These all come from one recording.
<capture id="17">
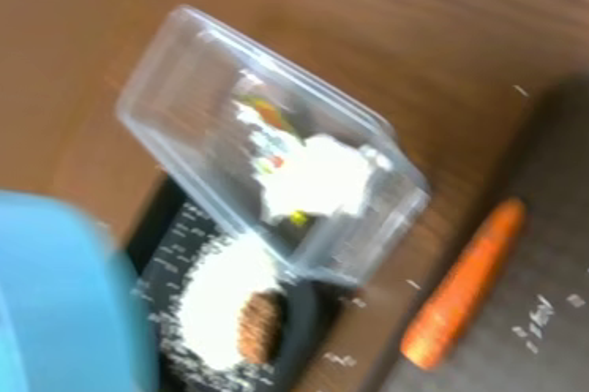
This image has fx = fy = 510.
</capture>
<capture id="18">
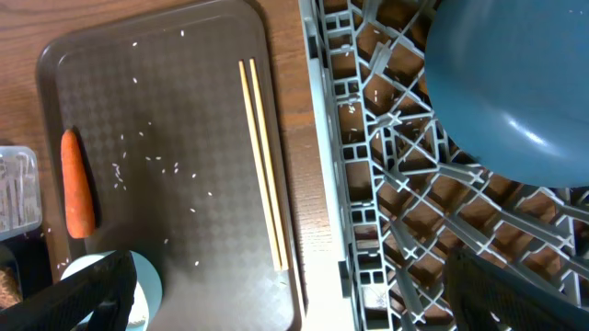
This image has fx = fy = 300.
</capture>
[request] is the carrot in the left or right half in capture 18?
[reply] left
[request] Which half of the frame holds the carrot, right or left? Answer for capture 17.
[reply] right
